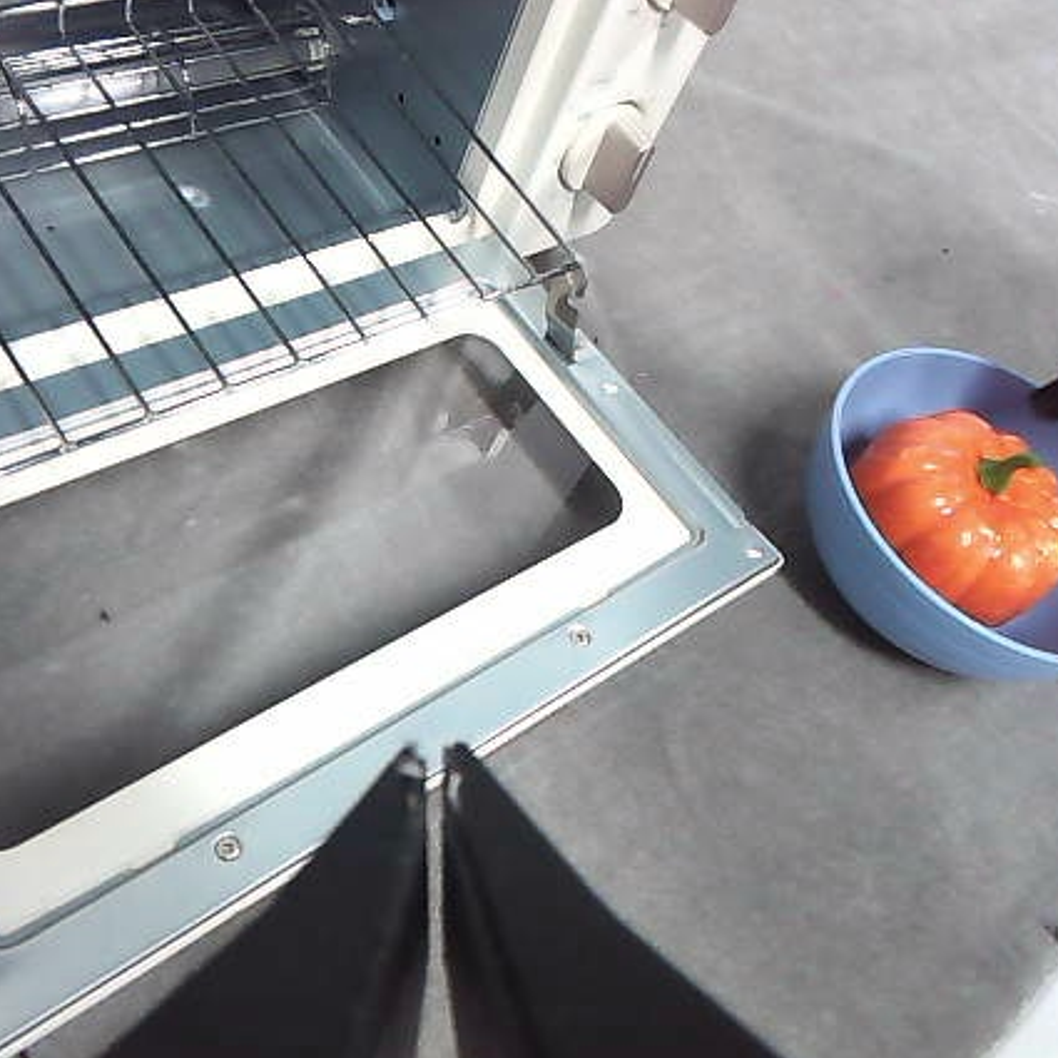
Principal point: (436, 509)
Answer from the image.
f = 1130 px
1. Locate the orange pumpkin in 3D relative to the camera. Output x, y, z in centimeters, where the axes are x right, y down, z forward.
(18.2, -0.5, 39.8)
